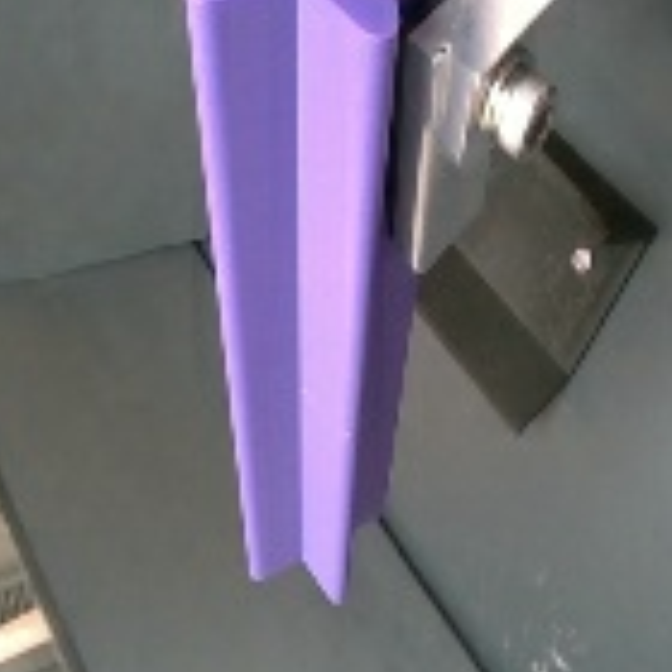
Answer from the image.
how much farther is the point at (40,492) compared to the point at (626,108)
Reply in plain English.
Depth-wise, the point at (40,492) exceeds the point at (626,108) by 15.8cm.
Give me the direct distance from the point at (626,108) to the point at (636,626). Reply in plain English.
Measured in 3D, the distance from the point at (626,108) to the point at (636,626) is 21.4cm.
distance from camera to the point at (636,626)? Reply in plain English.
The distance from the camera to the point at (636,626) is 41.8cm.
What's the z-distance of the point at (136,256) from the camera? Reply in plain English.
The depth of the point at (136,256) is 62.4cm.
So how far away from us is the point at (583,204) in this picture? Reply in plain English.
The camera is separated from the point at (583,204) by 35.7cm.
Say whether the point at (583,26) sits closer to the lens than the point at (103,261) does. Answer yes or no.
Yes
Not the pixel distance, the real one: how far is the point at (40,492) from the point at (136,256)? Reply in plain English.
The estimated distance from the point at (136,256) to the point at (40,492) is 16.1cm.
